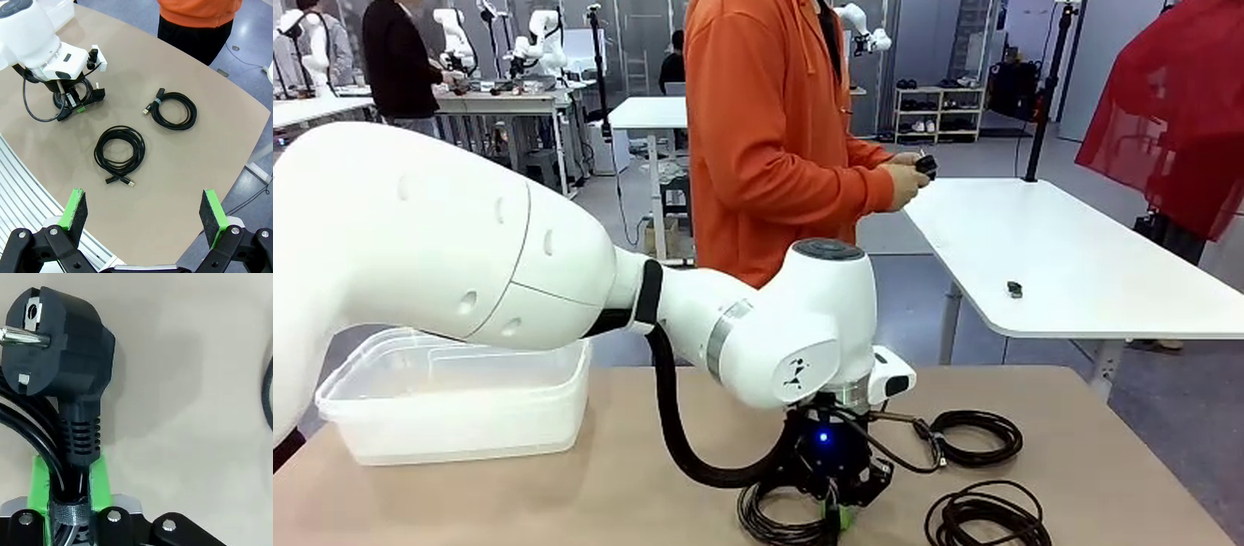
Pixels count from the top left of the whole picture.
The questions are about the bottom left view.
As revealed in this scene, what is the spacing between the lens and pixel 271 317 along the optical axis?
16.1cm

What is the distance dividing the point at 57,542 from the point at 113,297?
11.0 centimetres

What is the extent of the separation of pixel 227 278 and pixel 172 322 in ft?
0.115

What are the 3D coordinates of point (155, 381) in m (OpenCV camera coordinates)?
(0.009, -0.013, 0.157)

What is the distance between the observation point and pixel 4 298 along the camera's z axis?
4.96 inches

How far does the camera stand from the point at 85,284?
13.3 cm

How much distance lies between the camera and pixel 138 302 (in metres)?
0.141

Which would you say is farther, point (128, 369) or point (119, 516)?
point (128, 369)

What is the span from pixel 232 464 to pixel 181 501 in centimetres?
3.6

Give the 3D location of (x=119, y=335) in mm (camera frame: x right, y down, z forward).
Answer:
(-7, -32, 145)

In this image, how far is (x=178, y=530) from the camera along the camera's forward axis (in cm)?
10.5

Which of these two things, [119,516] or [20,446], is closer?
[119,516]

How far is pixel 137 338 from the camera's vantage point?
147 millimetres

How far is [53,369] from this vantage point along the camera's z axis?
0.104 meters

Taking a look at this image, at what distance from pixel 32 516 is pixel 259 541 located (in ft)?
0.612

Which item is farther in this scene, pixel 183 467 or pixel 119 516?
pixel 183 467

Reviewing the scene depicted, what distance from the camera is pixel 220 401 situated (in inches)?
6.73
